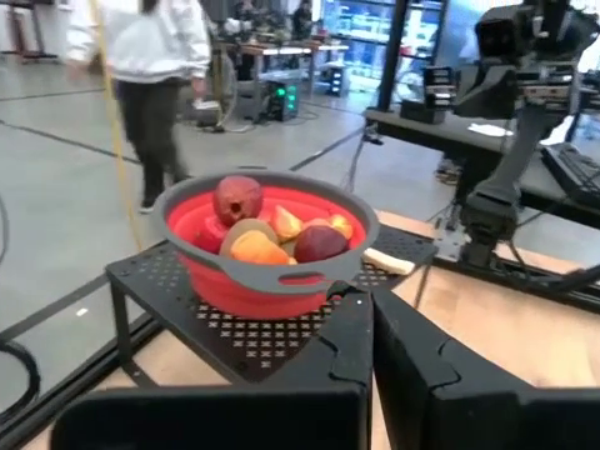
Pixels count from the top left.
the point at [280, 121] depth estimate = 512.6 centimetres.
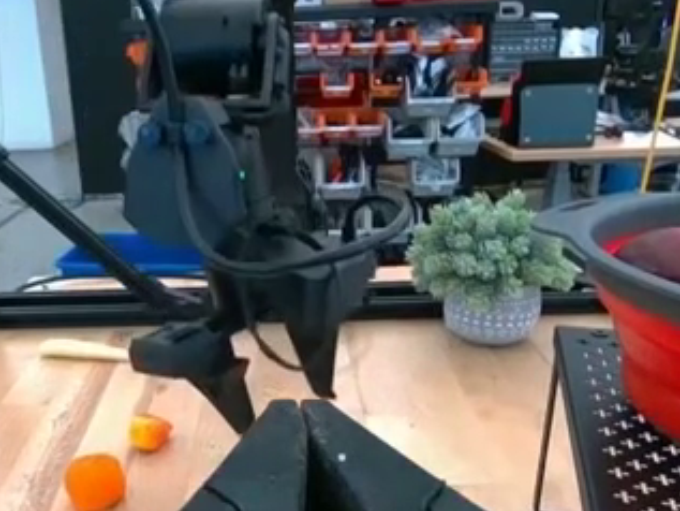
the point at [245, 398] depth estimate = 42.9 centimetres.
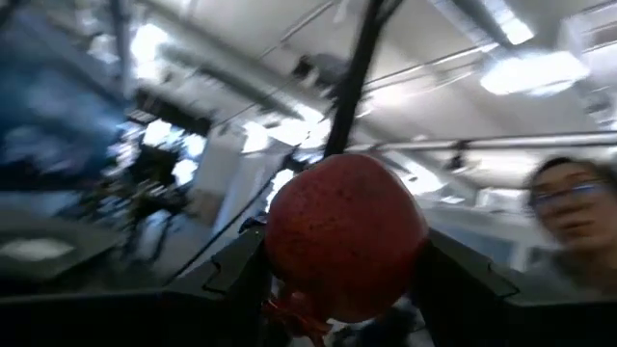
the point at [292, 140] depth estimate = 505.9 centimetres.
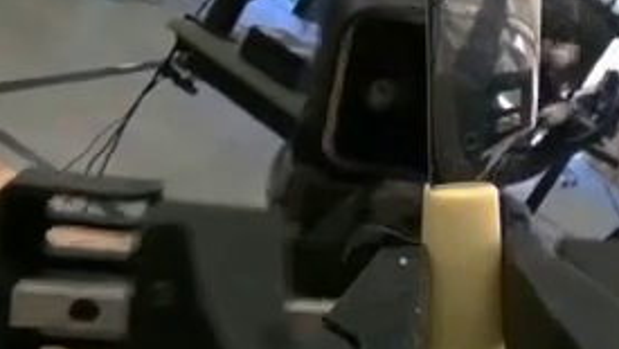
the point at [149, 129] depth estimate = 335.7 centimetres.
